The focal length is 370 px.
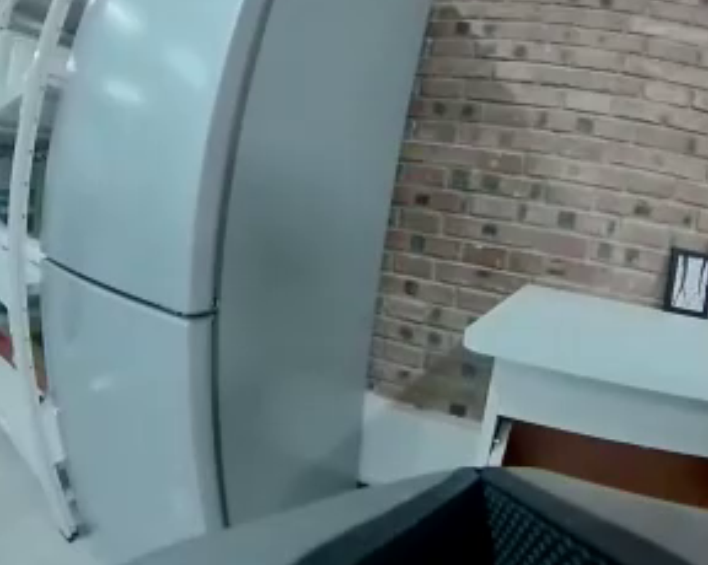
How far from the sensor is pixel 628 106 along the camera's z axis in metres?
0.64

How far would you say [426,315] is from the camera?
938 mm

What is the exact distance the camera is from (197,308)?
18.16 inches

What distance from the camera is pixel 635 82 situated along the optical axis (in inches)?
24.68

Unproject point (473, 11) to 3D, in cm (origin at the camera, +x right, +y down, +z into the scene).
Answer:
(26.7, -72.3, 81.2)

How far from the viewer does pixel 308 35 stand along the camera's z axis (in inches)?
20.12

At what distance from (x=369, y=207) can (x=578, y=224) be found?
0.48 metres

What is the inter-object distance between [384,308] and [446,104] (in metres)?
0.56

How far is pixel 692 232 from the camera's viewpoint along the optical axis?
591mm

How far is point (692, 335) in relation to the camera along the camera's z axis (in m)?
0.41

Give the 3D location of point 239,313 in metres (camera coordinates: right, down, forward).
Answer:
(-0.163, 0.043, 0.542)

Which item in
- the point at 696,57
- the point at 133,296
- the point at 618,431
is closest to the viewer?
the point at 618,431

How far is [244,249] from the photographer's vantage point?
1.717ft

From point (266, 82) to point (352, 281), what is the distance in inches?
17.31

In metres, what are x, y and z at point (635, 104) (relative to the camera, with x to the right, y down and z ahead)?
(0.616, -0.429, 0.633)

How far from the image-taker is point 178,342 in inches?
18.25

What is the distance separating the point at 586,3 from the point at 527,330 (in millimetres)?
897

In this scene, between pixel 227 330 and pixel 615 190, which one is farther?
pixel 615 190

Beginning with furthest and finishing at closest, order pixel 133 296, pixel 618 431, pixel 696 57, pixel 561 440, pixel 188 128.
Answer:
1. pixel 696 57
2. pixel 133 296
3. pixel 188 128
4. pixel 561 440
5. pixel 618 431

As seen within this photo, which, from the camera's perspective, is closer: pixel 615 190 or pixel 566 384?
pixel 566 384

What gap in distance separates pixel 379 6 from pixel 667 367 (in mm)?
764

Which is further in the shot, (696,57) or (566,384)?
(696,57)

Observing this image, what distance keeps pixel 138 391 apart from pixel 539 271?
0.81m
